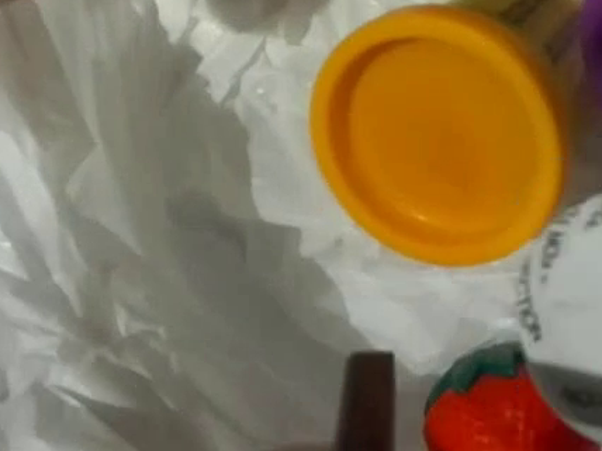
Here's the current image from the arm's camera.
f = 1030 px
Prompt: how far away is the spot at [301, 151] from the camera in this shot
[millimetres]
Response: About 263 mm.

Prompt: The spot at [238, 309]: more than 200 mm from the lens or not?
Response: Yes

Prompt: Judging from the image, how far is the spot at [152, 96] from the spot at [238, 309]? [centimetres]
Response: The distance is about 6.2 cm.

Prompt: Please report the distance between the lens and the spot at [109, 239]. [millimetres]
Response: Close to 240 mm.

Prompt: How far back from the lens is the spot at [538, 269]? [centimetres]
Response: Its depth is about 16.9 cm.

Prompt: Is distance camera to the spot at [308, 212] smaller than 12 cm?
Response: No

